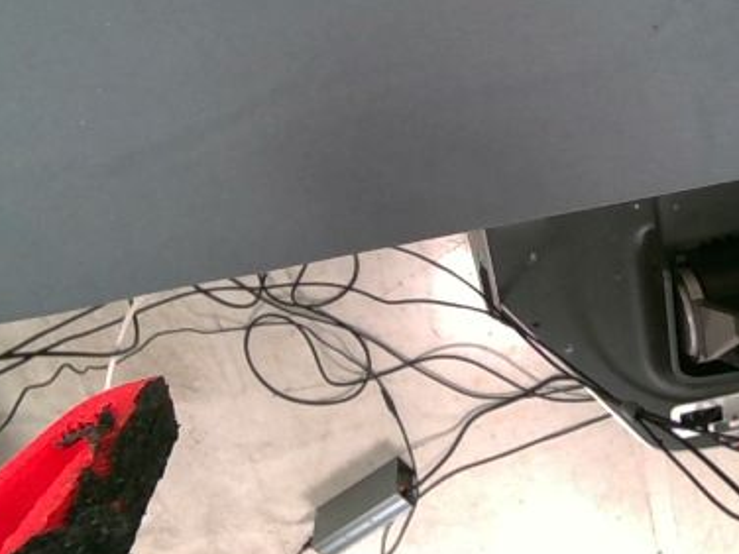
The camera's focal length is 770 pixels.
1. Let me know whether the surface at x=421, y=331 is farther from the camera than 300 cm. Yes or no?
no
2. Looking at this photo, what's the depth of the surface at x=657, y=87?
27.7 cm
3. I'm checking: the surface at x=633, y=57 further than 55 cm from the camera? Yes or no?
no
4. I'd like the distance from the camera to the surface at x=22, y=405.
147.1 cm
